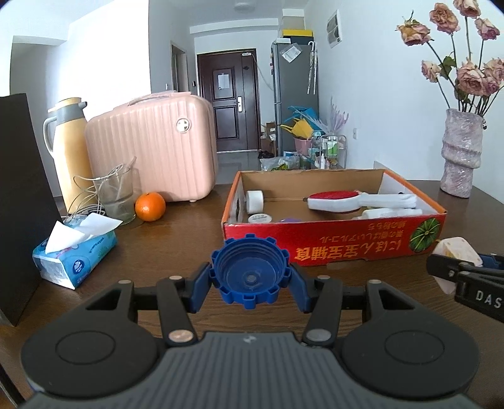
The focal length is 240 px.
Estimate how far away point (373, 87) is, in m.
1.284
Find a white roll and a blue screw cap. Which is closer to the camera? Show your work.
White roll: pixel (254, 199), depth ≈ 42.7 cm
Blue screw cap: pixel (249, 271), depth ≈ 14.4 cm
Compare the depths: 14.4 < 42.7
Closer to the camera: blue screw cap
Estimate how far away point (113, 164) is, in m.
0.463
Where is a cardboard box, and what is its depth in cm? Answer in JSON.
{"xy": [326, 238], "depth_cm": 27.9}
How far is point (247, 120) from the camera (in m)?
4.528
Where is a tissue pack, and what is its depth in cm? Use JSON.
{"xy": [67, 267], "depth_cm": 24.8}
